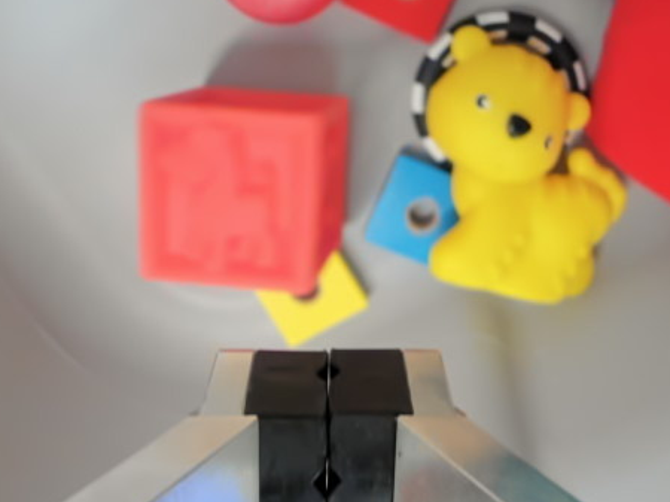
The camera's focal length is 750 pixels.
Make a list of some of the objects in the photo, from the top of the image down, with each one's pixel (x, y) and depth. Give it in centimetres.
- black and white ring: [535, 33], 25.8 cm
- yellow lion toy: [502, 115], 23.4 cm
- red rubber block: [241, 188], 22.7 cm
- blue square block: [414, 209], 27.9 cm
- yellow square block: [340, 297], 28.8 cm

